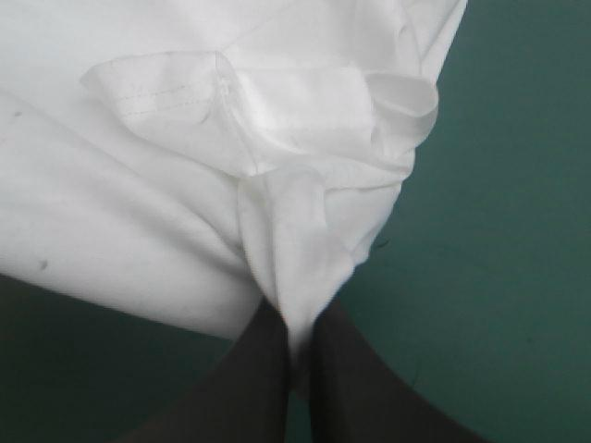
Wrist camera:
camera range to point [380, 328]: 23.3 centimetres
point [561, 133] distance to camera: 23.4 centimetres
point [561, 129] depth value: 23.4 centimetres
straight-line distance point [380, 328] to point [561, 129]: 13.8 centimetres
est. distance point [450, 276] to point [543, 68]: 11.8 centimetres
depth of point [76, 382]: 23.2 centimetres
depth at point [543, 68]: 23.6 centimetres
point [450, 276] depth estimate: 23.4 centimetres
